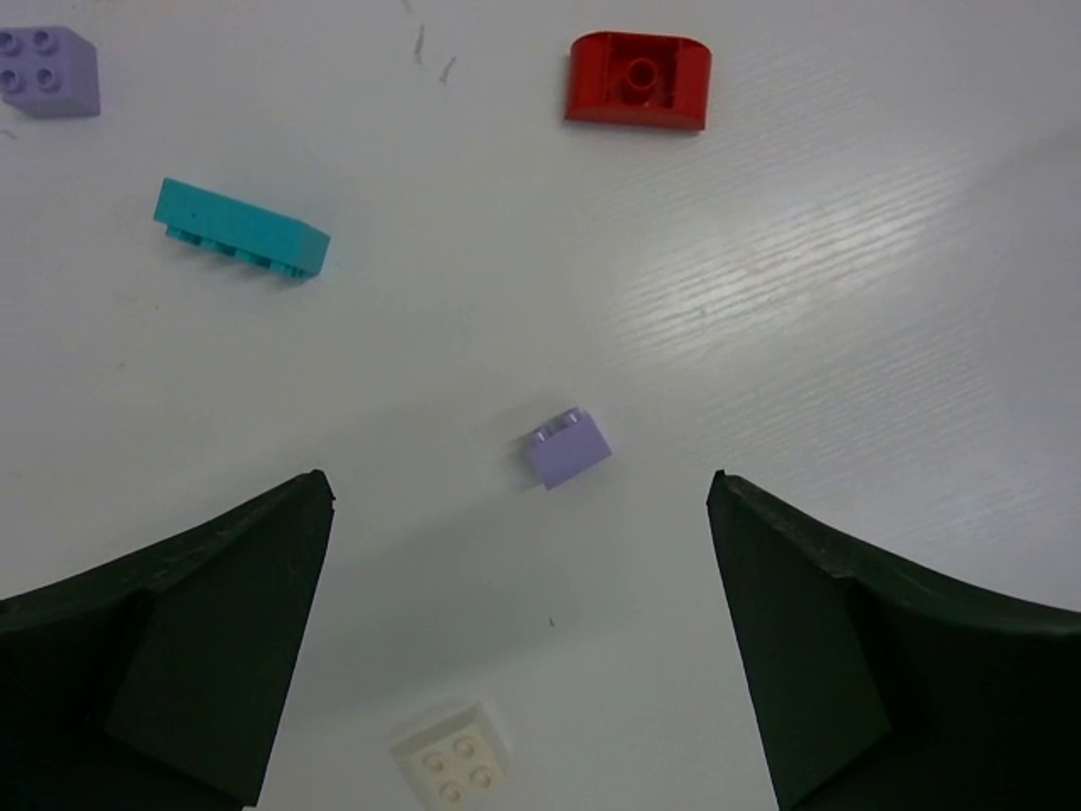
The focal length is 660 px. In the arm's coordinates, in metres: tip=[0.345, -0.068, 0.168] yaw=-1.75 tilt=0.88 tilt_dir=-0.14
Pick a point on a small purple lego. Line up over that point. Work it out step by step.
Small purple lego: at (568, 443)
Spot straight below the gripper: (545, 453)
Error right in the picture ~ 0.009 m
Error up in the picture ~ 0.004 m
Picture right, in the arm's axes = (cos(yaw), sin(yaw)) = (cos(-1.75), sin(-1.75)) = (-0.178, -0.984)
Picture up, in the arm's axes = (-sin(yaw), cos(yaw)) = (0.984, -0.178)
Move = error right * picture right + error up * picture up = 0.009 * (-0.178, -0.984) + 0.004 * (0.984, -0.178) = (0.002, -0.010) m
Goal = tip + move = (0.345, -0.068) + (0.002, -0.010) = (0.347, -0.078) m
Length of the move = sqrt(0.002**2 + (-0.010)**2) = 0.010 m
Lined up already (within 0.02 m)? 0.010 < 0.02, so yes
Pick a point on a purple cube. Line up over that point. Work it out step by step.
Purple cube: at (46, 63)
Spot straight below the gripper: (545, 453)
Error right in the picture ~ -0.217 m
Error up in the picture ~ 0.172 m
Picture right, in the arm's axes = (cos(yaw), sin(yaw)) = (cos(-1.75), sin(-1.75)) = (-0.178, -0.984)
Picture up, in the arm's axes = (-sin(yaw), cos(yaw)) = (0.984, -0.178)
Move = error right * picture right + error up * picture up = -0.217 * (-0.178, -0.984) + 0.172 * (0.984, -0.178) = (0.208, 0.183) m
Goal = tip + move = (0.345, -0.068) + (0.208, 0.183) = (0.553, 0.115) m
Length of the move = sqrt(0.208**2 + 0.183**2) = 0.277 m
Lined up already (within 0.02 m)? 0.277 >= 0.02, so no
